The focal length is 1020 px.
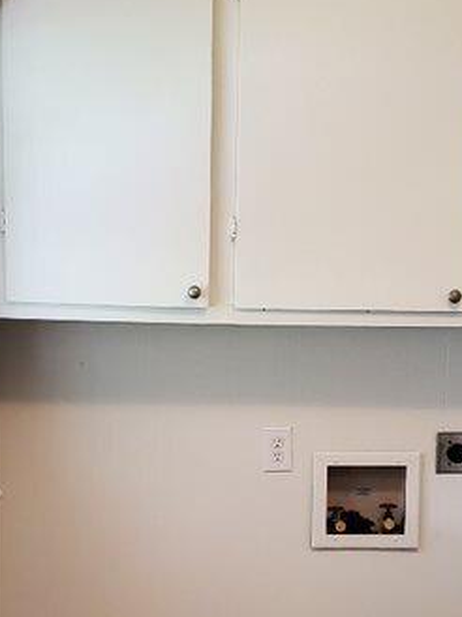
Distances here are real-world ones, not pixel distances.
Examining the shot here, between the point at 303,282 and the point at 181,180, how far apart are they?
359 millimetres

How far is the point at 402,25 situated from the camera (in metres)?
2.41

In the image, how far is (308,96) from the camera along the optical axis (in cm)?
240

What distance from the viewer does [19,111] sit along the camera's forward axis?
2359 millimetres

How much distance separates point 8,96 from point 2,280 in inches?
15.9

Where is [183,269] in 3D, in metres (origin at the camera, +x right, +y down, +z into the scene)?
(-0.11, -0.09, 2.36)

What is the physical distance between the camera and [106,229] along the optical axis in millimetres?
2361

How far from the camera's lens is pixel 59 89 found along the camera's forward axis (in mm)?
2367

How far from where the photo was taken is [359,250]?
2389 millimetres

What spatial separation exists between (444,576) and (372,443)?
15.9 inches

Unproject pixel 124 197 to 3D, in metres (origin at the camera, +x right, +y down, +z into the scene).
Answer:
(-0.24, -0.24, 2.36)

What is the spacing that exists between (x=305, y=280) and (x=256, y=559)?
738 mm

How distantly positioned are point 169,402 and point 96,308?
13.9 inches

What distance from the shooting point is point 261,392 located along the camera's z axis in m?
2.59

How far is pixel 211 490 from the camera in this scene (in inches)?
101

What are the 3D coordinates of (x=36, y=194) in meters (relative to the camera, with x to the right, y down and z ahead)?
(-0.44, -0.25, 2.35)

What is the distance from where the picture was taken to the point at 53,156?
2.36 meters

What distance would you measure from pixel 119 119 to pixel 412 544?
1277mm
